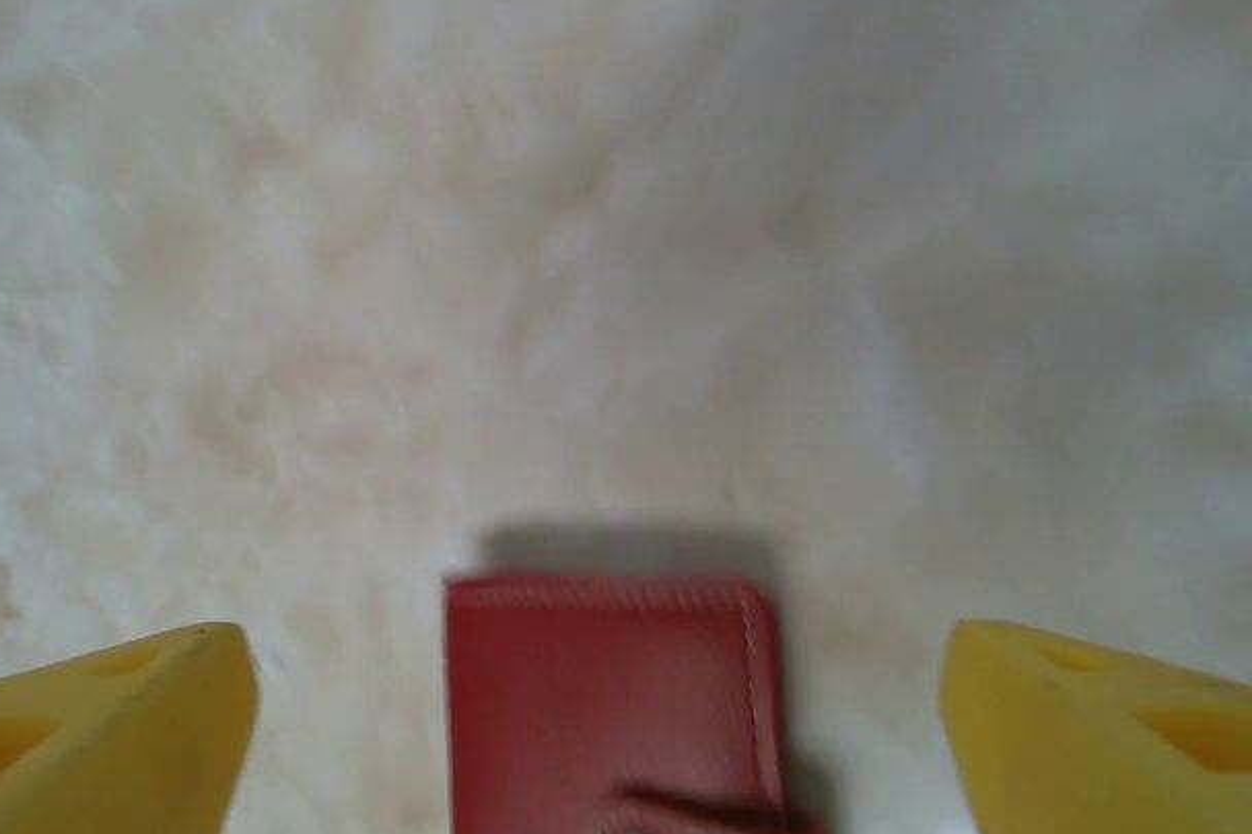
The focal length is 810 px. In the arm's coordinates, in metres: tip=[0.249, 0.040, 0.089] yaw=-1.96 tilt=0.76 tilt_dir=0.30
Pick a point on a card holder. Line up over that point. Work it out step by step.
Card holder: at (614, 707)
Where the gripper would land: (798, 569)
Error right in the picture ~ -0.034 m
Error up in the picture ~ -0.028 m
Picture right, in the arm's axes = (cos(yaw), sin(yaw)) = (cos(-1.96), sin(-1.96)) = (-0.379, -0.925)
Picture up, in the arm's axes = (-sin(yaw), cos(yaw)) = (0.925, -0.379)
Move = error right * picture right + error up * picture up = -0.034 * (-0.379, -0.925) + (-0.028) * (0.925, -0.379) = (-0.013, 0.042) m
Target = tip + move = (0.249, 0.040) + (-0.013, 0.042) = (0.236, 0.082) m
Distance to move = sqrt((-0.013)**2 + 0.042**2) = 0.044 m
Lined up already (within 0.02 m)? 0.044 >= 0.02, so no
